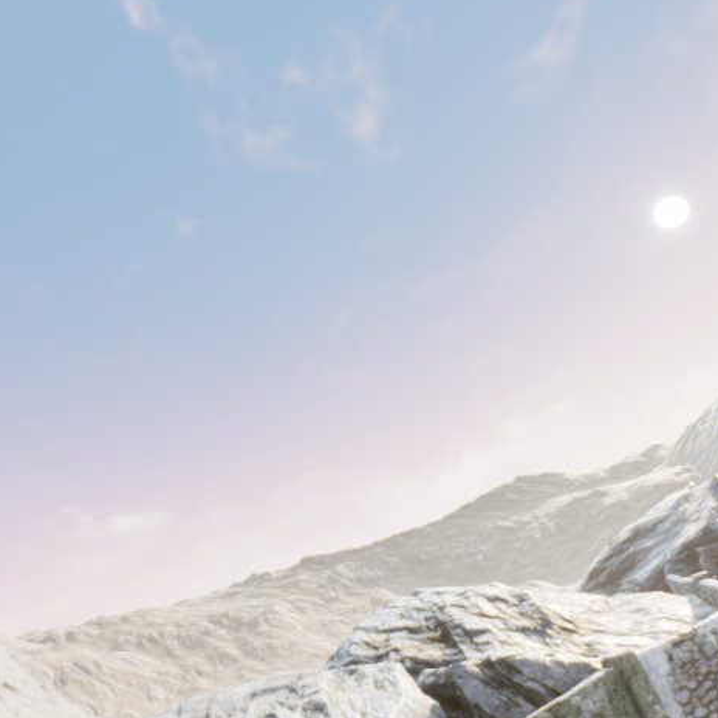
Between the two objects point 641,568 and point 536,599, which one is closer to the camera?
point 536,599

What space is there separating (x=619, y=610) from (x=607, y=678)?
13.2 m

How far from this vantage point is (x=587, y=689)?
1173cm

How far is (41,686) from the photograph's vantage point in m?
59.7

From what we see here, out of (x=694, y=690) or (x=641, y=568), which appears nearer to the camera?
(x=694, y=690)

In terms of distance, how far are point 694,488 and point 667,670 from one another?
80.0 feet

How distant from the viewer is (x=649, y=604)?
863 inches

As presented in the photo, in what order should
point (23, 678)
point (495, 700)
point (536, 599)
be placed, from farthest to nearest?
1. point (23, 678)
2. point (536, 599)
3. point (495, 700)

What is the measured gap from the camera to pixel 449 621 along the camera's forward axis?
2062cm

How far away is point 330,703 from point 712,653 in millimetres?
10364

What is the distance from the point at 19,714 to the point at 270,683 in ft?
93.4

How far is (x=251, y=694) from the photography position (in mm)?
16067

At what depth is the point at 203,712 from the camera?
50.2 ft

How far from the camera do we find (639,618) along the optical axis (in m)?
20.4

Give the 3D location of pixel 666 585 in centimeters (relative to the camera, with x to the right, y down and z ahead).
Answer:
(1633, 1208, 2591)

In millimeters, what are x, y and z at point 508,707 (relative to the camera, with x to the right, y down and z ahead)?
(4131, 9639, 13475)

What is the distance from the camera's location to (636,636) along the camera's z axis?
59.9 feet

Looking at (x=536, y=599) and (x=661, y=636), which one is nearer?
(x=661, y=636)

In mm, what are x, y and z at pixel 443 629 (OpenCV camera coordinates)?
(3529, 11254, 20388)

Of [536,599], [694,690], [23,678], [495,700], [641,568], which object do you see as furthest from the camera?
[23,678]

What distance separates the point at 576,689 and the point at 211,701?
36.8ft

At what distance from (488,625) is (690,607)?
8357 millimetres

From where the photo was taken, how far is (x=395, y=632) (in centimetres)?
2121
